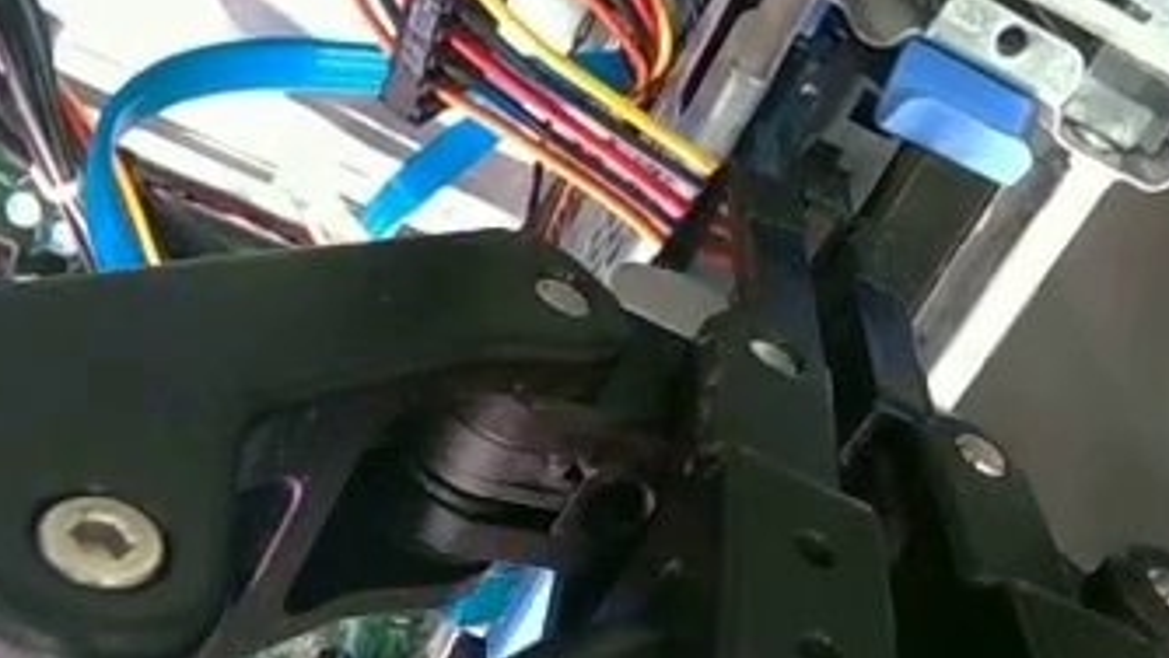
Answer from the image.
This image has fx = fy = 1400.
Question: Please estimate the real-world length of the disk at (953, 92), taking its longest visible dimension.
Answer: Around 1.6 centimetres long.

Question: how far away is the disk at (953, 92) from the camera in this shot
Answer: The disk at (953, 92) sits about 14.8 centimetres away.

